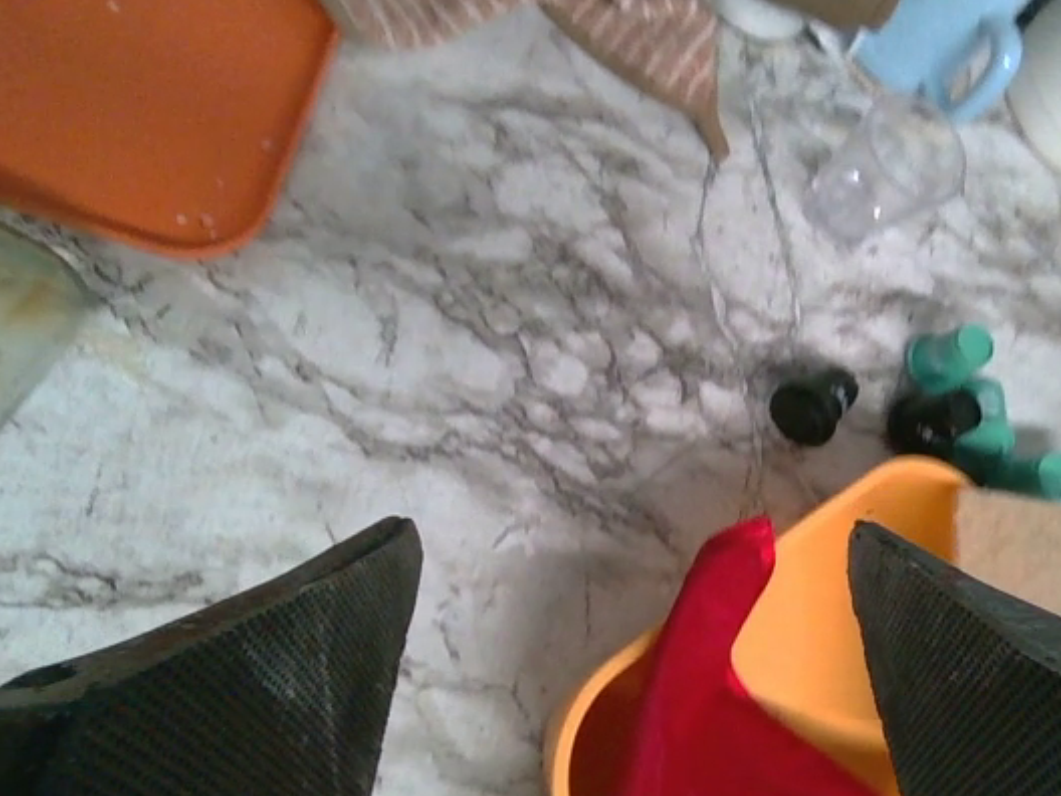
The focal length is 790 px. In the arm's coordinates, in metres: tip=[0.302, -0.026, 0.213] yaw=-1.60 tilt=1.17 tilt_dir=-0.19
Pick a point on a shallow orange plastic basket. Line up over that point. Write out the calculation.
Shallow orange plastic basket: pixel (796, 650)
Going straight down, the gripper lands at: (452, 599)
Offset right in the image ≈ 0.170 m
Offset up in the image ≈ -0.021 m
Image right, in the arm's axes = (cos(yaw), sin(yaw)) = (cos(-1.60), sin(-1.60)) = (-0.029, -1.000)
Image up, in the arm's axes = (-sin(yaw), cos(yaw)) = (1.000, -0.029)
Move = offset right × image right + offset up × image up = 0.170 × (-0.029, -1.000) + (-0.021) × (1.000, -0.029) = (-0.026, -0.169) m
Goal = tip + move = (0.302, -0.026) + (-0.026, -0.169) = (0.276, -0.195) m
Length of the move = √((-0.026)² + (-0.169)²) = 0.171 m
Lined up before the move (within 0.02 m)? 0.171 ≥ 0.02, so no
